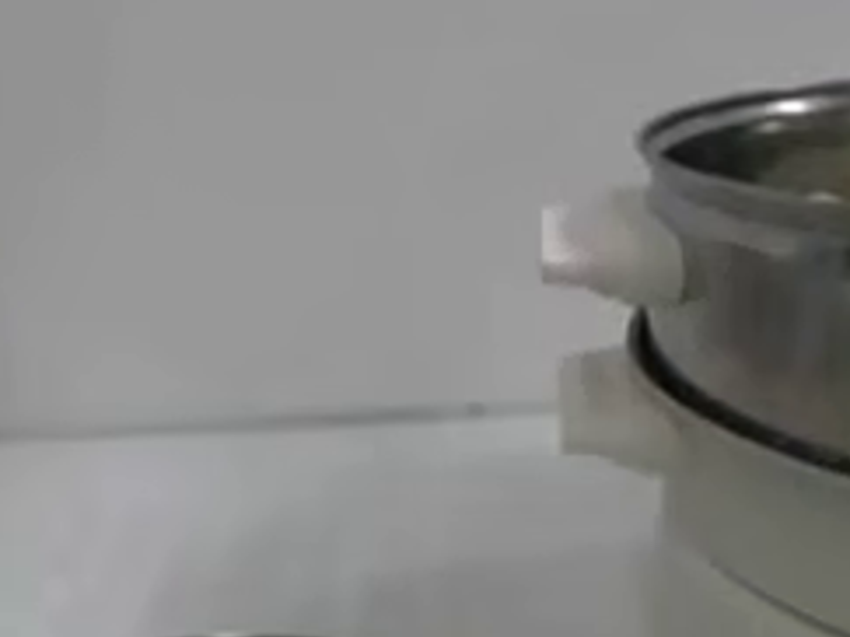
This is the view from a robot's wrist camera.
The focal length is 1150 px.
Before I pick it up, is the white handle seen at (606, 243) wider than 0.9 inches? Yes
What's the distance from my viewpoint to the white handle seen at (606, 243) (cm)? 36.6 centimetres
